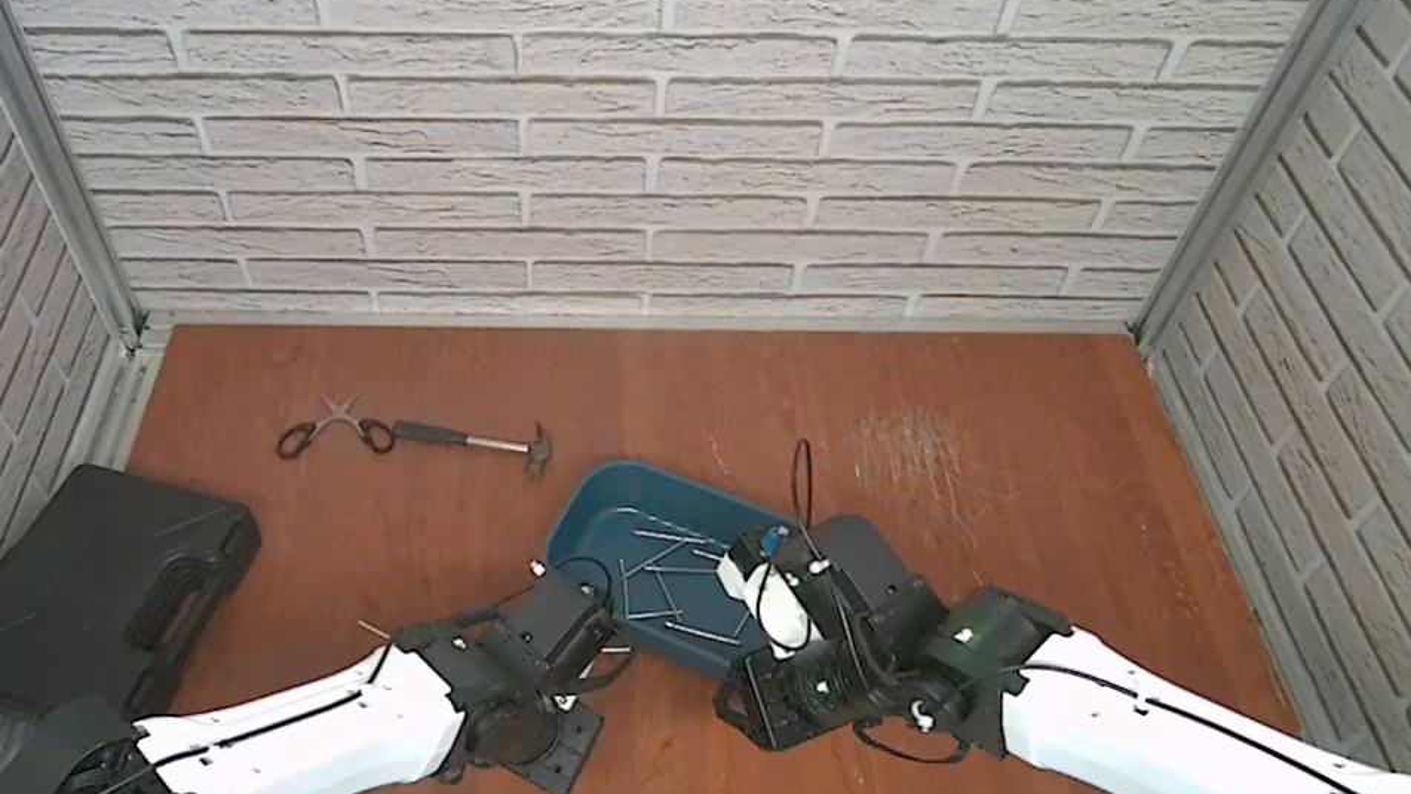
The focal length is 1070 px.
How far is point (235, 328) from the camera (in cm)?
123.8
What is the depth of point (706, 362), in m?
1.20
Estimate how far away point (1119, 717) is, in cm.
52.4
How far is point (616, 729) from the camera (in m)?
0.93
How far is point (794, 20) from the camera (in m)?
0.99
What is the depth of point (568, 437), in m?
1.13
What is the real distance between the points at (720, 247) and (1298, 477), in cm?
60.8
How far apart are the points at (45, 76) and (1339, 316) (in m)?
1.21
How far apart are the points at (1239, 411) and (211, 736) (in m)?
1.06
